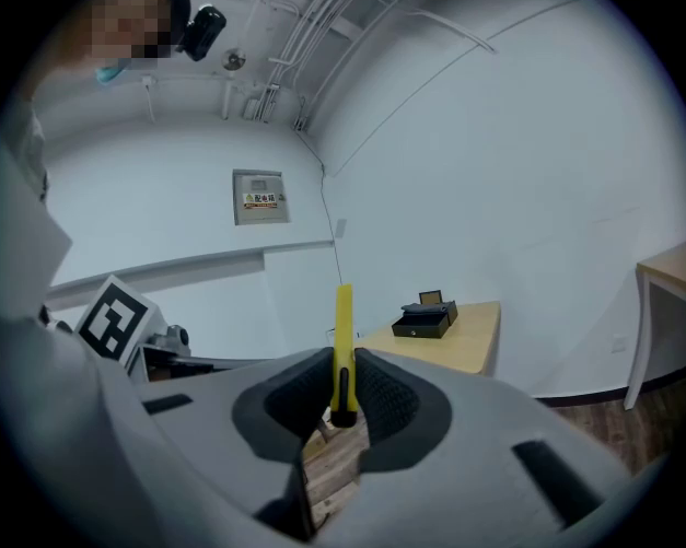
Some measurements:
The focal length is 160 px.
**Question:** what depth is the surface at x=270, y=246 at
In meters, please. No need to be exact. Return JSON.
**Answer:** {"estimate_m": 1.22}

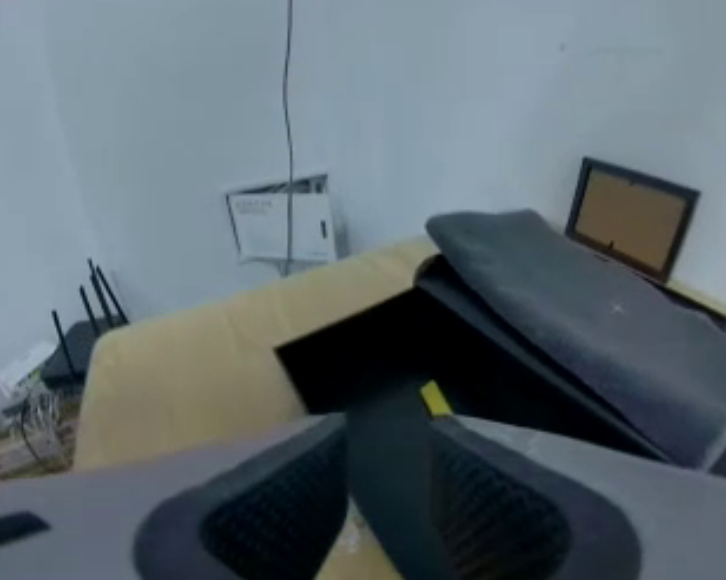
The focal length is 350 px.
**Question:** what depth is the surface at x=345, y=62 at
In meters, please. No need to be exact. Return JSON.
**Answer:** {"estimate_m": 0.80}

